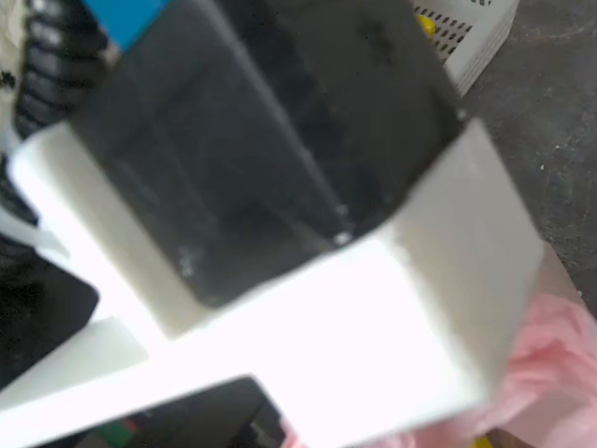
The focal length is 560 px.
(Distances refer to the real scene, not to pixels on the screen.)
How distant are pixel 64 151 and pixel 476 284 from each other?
0.042 meters

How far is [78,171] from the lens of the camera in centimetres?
6.0

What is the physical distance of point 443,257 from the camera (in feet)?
0.165

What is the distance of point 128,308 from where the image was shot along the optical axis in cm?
6.1

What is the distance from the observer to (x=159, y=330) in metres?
0.060

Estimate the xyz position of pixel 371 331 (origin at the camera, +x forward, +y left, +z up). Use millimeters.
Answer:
(49, -7, -9)

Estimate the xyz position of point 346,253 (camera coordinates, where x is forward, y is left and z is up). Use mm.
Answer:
(47, -4, -2)

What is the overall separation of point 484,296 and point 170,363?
0.034 m

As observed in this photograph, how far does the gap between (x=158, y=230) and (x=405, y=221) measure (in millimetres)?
24

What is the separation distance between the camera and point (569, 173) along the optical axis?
0.436m

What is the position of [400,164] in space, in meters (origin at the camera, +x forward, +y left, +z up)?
(0.051, -0.010, 0.005)

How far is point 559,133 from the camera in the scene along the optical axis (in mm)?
457

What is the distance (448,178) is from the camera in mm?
56

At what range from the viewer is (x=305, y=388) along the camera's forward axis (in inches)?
2.15

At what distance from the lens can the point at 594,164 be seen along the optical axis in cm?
43.0
